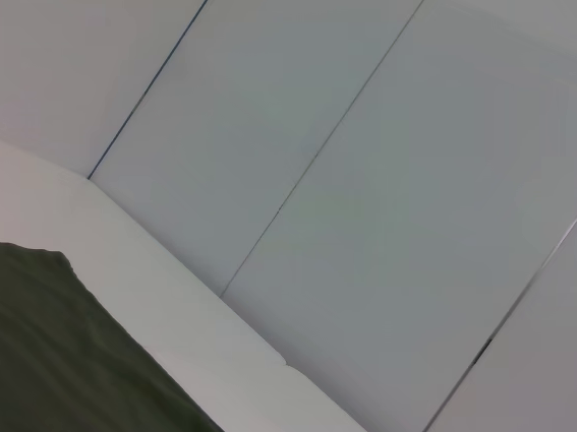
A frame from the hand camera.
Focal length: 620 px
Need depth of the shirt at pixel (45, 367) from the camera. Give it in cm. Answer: 47 cm
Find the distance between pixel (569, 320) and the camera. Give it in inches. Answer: 33 in
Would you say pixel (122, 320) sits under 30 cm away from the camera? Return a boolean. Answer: false
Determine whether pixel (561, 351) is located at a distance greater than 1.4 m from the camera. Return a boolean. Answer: false
